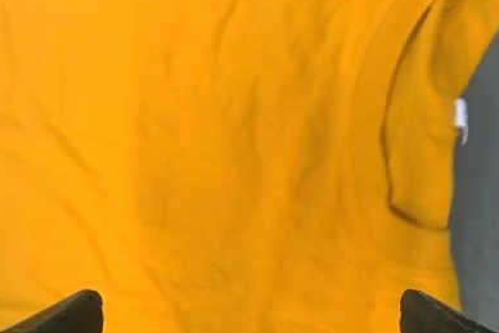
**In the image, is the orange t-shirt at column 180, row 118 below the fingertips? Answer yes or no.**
No.

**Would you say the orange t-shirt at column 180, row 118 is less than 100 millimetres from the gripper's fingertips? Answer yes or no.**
No.

